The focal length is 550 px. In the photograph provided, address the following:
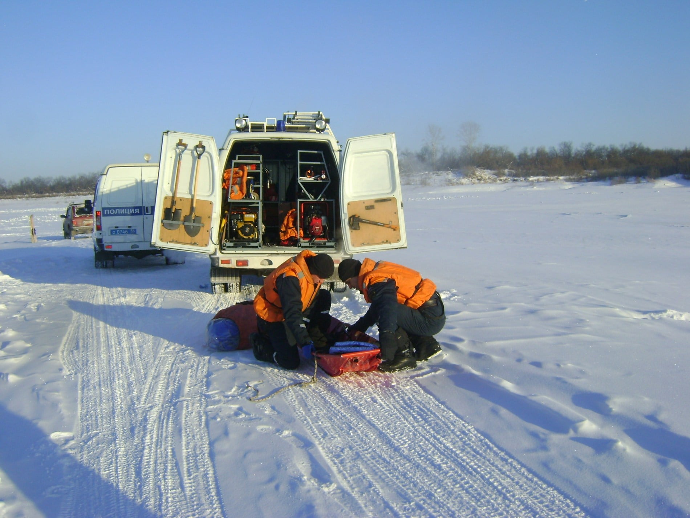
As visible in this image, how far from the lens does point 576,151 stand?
5716cm

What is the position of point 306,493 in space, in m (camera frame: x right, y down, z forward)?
(-0.20, 1.24, 2.92)

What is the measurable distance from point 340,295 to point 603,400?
202 inches

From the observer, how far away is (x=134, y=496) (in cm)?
294

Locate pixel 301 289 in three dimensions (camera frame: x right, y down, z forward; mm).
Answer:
(-384, 270, 4875)

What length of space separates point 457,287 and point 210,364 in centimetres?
458

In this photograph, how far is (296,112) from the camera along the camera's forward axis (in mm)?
9250

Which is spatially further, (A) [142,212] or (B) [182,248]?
(A) [142,212]

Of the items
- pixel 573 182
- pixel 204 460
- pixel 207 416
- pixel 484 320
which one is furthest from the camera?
pixel 573 182

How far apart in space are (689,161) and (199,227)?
42643 millimetres

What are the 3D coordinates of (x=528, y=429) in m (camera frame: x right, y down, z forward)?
(1.20, 1.11, 3.59)

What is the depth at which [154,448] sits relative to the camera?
11.4ft

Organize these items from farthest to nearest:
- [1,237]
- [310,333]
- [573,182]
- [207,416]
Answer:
[573,182] → [1,237] → [310,333] → [207,416]

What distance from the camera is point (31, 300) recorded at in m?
8.68

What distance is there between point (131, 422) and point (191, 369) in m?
1.17

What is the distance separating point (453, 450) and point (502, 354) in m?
1.87

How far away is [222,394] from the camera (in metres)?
4.37

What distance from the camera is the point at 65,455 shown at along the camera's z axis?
3.40 metres

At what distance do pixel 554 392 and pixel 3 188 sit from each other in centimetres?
9008

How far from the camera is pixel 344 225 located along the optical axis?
7.91 m

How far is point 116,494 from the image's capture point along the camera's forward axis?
2965mm

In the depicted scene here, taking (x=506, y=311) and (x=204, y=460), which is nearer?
(x=204, y=460)

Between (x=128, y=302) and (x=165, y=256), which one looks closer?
(x=128, y=302)
